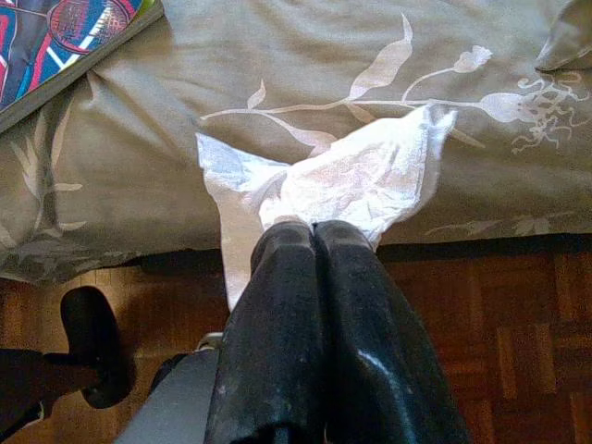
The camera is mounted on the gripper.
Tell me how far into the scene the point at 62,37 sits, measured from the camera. That's 23.3 cm.
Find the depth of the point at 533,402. That's 70.9 cm.
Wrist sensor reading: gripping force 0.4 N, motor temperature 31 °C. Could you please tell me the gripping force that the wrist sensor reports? The reported gripping force is 0.4 N.
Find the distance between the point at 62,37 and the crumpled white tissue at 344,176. The distance is about 22.3 cm.
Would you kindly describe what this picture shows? A black gripper holds a crumpled white tissue or cloth at the edge of a greyish leaf-patterned fabric surface, with a wooden floor below.
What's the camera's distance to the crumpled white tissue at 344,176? It's roughly 12.2 cm from the lens.
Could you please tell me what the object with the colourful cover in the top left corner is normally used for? It looks like a book or magazine, which is normally used for reading.
